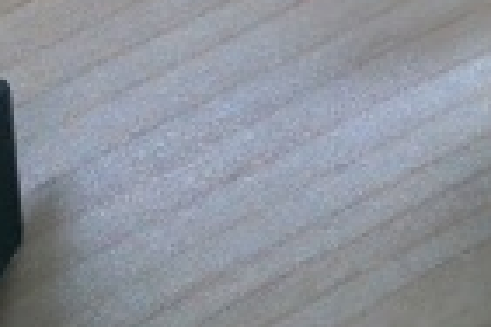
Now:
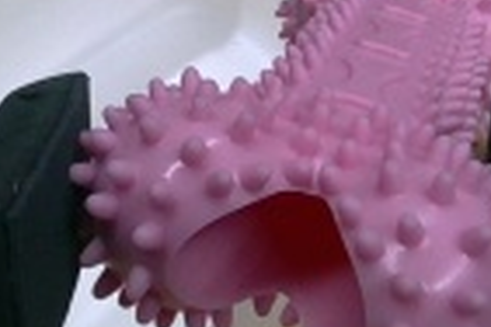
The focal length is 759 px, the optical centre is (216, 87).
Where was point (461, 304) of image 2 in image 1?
moved
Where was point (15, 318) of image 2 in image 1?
on the gripper
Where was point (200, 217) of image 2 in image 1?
moved
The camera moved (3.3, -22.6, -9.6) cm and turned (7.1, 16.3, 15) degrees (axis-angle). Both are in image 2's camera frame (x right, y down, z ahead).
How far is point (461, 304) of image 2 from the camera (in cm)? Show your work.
Same point in image 1: it moved, so can't triangulate
Estimated depth ≈ 7.3 cm
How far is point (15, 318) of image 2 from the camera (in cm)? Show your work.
Same point in image 1: it moves with the camera, so can't triangulate
Estimated depth ≈ 7.2 cm
